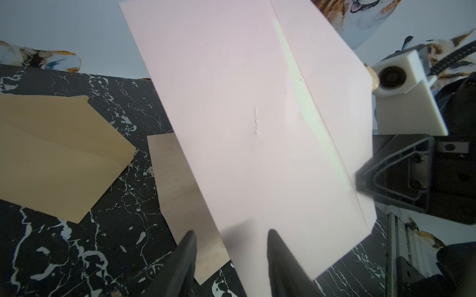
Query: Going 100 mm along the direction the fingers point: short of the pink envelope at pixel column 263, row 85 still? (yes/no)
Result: no
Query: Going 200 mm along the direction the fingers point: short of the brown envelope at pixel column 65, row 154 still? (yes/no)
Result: no
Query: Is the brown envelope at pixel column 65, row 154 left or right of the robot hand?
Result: Confirmed: left.
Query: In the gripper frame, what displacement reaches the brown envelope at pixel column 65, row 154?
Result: Move 0.240 m to the left, 0.030 m down and 0.144 m forward.
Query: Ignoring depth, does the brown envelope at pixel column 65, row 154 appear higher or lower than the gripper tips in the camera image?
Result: In the camera image, the brown envelope at pixel column 65, row 154 appears higher than the gripper tips.
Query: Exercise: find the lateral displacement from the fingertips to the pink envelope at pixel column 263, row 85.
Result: Roughly 0.022 m to the right.
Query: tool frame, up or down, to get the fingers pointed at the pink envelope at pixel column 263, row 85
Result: In the gripper frame, pointing straight at the pink envelope at pixel column 263, row 85 requires the gripper to move up.
